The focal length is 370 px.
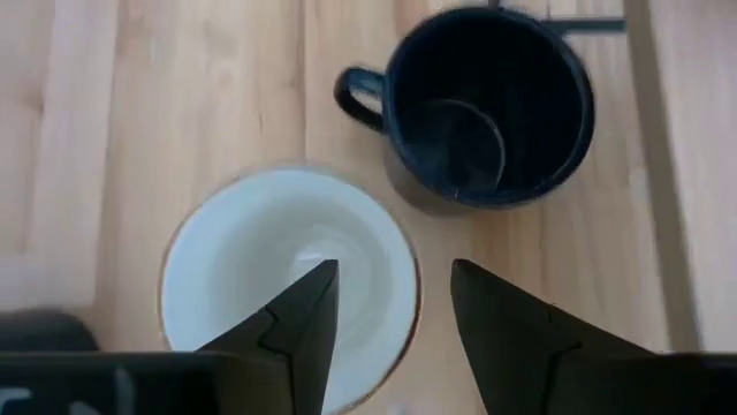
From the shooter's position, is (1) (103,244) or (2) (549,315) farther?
(1) (103,244)

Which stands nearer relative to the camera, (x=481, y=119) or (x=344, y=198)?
(x=344, y=198)

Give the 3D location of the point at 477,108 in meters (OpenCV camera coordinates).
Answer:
(0.079, -0.071, 0.262)

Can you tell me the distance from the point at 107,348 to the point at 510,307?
0.261 meters

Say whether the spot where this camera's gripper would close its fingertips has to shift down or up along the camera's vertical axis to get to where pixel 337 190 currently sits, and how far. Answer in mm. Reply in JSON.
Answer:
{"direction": "up", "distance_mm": 26}

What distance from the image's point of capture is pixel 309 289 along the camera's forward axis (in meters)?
0.082

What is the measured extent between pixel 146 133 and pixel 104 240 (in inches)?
3.02

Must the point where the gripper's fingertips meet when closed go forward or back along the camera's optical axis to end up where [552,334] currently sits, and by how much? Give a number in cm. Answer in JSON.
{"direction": "back", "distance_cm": 4.5}

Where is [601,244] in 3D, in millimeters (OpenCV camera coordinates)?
(161, 24, 252)

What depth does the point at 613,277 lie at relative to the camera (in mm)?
250

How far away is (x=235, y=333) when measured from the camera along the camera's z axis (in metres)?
0.063

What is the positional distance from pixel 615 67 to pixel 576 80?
5.00 inches

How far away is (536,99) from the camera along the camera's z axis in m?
0.214

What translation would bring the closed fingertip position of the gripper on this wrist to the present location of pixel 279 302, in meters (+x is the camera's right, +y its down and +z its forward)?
(-0.028, 0.000, -0.033)

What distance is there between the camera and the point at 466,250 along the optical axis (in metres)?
0.250

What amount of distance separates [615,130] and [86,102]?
372mm

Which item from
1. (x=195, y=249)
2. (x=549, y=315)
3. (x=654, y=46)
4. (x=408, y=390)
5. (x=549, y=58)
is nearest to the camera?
(x=549, y=315)

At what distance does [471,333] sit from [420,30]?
14.4cm

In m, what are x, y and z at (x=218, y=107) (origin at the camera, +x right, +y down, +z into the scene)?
(-0.102, -0.071, 0.259)

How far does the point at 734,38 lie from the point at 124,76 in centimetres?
44.4

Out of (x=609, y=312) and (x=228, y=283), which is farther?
(x=609, y=312)

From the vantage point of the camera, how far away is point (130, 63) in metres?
0.262

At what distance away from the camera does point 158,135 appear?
255mm

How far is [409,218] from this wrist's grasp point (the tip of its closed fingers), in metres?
0.145

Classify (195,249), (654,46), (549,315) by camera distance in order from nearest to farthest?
(549,315), (195,249), (654,46)

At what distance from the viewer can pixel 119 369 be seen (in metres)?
0.034

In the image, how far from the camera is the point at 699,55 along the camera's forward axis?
0.898ft
